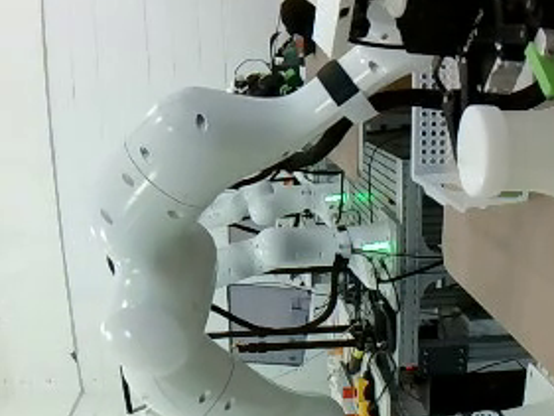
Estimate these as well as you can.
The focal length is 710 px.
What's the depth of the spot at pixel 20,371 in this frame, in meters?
4.467 m
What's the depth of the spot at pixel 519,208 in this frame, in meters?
0.742 m
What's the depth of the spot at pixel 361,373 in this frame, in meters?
2.182 m
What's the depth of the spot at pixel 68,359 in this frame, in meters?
4.472 m
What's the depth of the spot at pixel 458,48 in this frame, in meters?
0.475 m
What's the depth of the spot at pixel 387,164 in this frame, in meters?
2.076 m
